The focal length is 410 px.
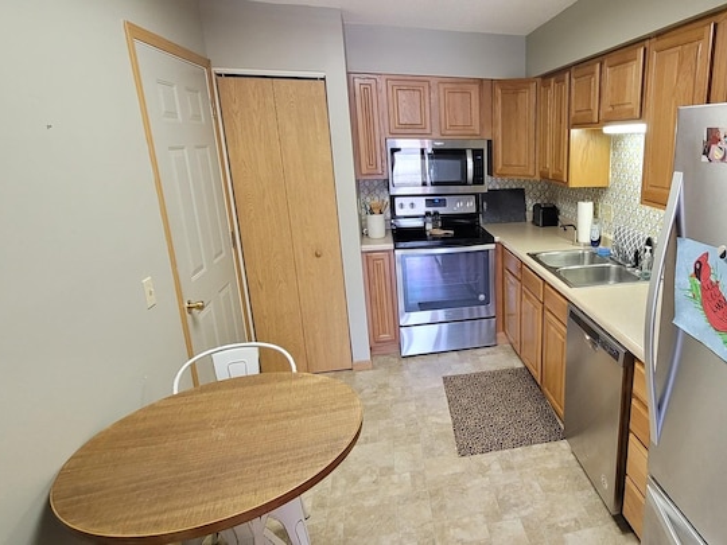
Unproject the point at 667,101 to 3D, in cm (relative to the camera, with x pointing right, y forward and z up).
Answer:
(130, 170, 73)

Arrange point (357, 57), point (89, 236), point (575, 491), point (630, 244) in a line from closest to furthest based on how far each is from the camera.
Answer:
1. point (89, 236)
2. point (575, 491)
3. point (630, 244)
4. point (357, 57)

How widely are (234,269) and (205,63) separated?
1.25 meters

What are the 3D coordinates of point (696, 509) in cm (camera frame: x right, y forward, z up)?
(90, 107, -64)

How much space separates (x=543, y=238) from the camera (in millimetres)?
3071

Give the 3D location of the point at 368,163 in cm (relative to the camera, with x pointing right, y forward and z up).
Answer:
(4, 313, 84)

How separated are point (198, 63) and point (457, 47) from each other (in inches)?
75.3

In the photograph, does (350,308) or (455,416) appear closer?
(455,416)

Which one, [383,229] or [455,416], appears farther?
[383,229]

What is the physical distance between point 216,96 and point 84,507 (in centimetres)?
227

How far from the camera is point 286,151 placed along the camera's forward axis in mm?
2681

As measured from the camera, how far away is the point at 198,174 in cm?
220

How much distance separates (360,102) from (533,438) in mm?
2514

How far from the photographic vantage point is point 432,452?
2243 mm

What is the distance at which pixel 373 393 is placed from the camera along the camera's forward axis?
284cm

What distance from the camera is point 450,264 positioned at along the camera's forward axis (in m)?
3.09

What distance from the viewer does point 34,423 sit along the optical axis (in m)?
1.00

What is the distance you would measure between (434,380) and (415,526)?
4.04ft

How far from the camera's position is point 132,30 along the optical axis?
160 cm

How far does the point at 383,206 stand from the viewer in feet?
11.3

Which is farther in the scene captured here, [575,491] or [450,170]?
[450,170]

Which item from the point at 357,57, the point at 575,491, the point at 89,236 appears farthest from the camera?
the point at 357,57

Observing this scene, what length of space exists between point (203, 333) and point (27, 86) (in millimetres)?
1303
